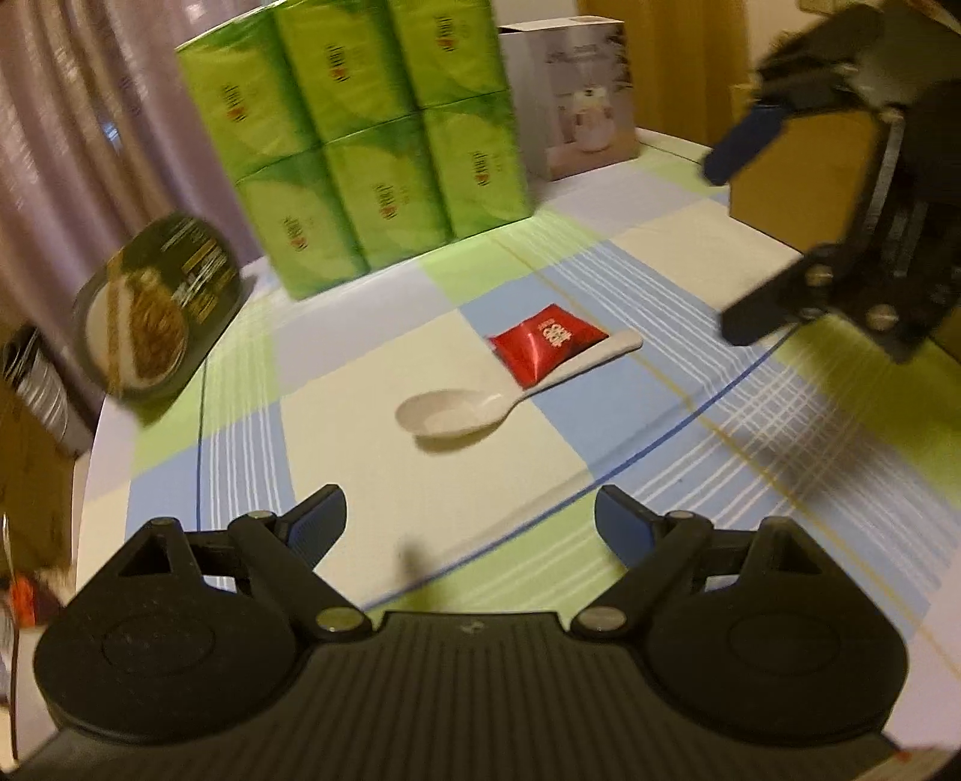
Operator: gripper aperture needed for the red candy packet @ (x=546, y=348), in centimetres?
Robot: My estimate is 3.4 cm.
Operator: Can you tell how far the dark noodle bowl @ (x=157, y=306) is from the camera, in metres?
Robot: Approximately 0.314 m.
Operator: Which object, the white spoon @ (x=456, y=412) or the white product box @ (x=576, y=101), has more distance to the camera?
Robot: The white product box is the more distant one.
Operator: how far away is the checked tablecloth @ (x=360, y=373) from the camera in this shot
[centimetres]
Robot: That's 29.8 cm.
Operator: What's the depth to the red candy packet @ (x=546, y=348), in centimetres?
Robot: It's about 25.1 cm away.
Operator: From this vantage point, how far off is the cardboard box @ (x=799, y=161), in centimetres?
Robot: Around 24.7 cm.
